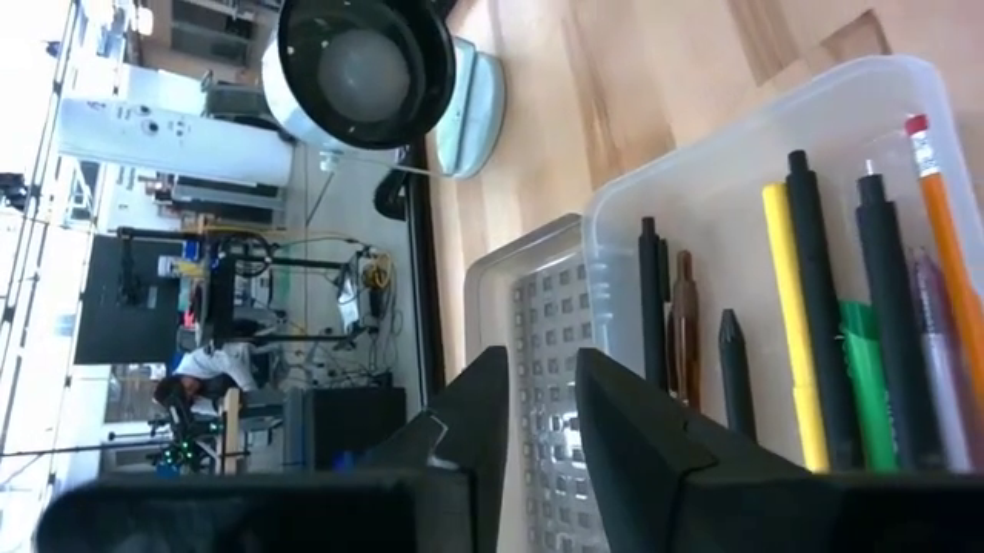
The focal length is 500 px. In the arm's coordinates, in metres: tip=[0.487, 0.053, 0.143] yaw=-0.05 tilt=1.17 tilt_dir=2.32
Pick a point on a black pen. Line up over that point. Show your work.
Black pen: pixel (838, 412)
Where the gripper would land: (827, 397)
Error right in the image ≈ 0.002 m
Error up in the image ≈ -0.005 m
Image right, in the arm's axes = (cos(yaw), sin(yaw)) = (cos(-0.05), sin(-0.05)) = (0.999, -0.050)
Image up, in the arm's axes = (-sin(yaw), cos(yaw)) = (0.050, 0.999)
Move = error right × image right + error up × image up = 0.002 × (0.999, -0.050) + (-0.005) × (0.050, 0.999) = (0.002, -0.005) m
Goal = tip + move = (0.487, 0.053) + (0.002, -0.005) = (0.489, 0.048) m
Length of the move = √(0.002² + (-0.005)²) = 0.005 m
Lined up before the move (within 0.02 m)? 0.005 < 0.02, so yes
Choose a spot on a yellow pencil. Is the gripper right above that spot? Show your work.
Yellow pencil: pixel (774, 192)
Where the gripper would land: (827, 397)
Error right in the image ≈ 0.000 m
Error up in the image ≈ 0.075 m
Image right, in the arm's axes = (cos(yaw), sin(yaw)) = (cos(-0.05), sin(-0.05)) = (0.999, -0.050)
Image up, in the arm's axes = (-sin(yaw), cos(yaw)) = (0.050, 0.999)
Move = error right × image right + error up × image up = 0.000 × (0.999, -0.050) + 0.075 × (0.050, 0.999) = (0.004, 0.075) m
Goal = tip + move = (0.487, 0.053) + (0.004, 0.075) = (0.491, 0.128) m
Length of the move = √(0.004² + 0.075²) = 0.075 m
Lined up (within 0.02 m)? 0.075 ≥ 0.02, so no
